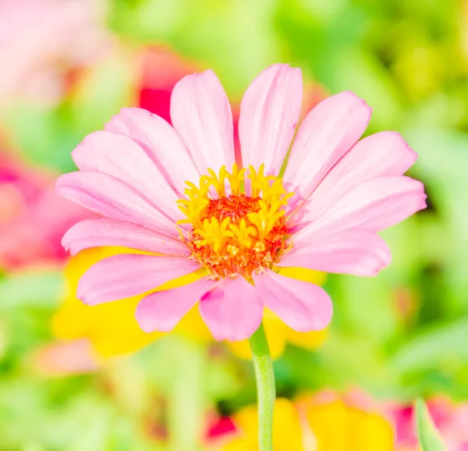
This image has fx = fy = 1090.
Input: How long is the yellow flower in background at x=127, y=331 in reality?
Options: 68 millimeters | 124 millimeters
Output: 68 millimeters
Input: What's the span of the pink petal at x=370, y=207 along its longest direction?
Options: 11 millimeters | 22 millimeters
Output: 22 millimeters
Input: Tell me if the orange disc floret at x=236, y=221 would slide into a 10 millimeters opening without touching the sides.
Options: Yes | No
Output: No
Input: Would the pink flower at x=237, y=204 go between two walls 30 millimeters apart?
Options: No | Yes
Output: No
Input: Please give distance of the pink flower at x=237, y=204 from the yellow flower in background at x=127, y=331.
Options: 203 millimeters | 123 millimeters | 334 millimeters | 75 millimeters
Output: 75 millimeters
